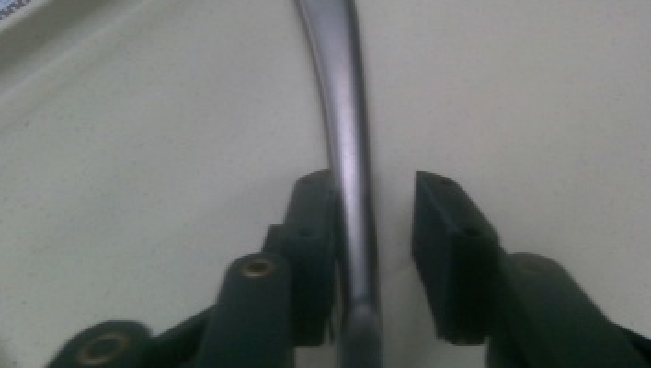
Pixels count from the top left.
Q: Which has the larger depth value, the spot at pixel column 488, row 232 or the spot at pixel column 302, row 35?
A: the spot at pixel column 302, row 35
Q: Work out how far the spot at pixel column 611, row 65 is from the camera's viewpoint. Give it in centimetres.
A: 12.8 cm
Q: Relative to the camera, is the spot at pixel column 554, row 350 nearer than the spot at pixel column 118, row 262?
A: yes
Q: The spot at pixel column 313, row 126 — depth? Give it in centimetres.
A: 12.0 cm
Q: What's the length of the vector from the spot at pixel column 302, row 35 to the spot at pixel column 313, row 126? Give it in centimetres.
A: 3.0 cm
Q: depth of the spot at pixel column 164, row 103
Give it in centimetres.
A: 12.0 cm
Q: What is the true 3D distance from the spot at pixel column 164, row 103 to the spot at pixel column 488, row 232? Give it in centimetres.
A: 9.7 cm
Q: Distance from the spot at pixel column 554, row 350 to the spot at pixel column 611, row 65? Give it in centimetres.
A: 11.7 cm
